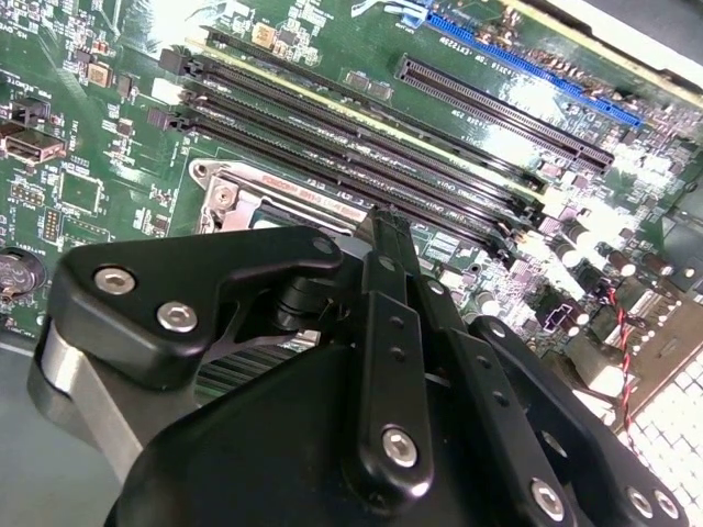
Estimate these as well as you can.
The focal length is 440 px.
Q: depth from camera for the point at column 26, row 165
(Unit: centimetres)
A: Roughly 17.6 cm.
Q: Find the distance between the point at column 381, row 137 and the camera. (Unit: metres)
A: About 0.168 m from the camera.
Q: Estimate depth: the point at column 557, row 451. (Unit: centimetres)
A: The point at column 557, row 451 sits about 9.8 cm away.
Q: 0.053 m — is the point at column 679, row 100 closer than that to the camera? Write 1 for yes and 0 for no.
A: 0
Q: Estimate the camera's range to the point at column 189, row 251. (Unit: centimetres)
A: The point at column 189, row 251 sits about 8.9 cm away.
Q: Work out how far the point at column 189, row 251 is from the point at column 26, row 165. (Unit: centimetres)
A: roughly 13.8 cm
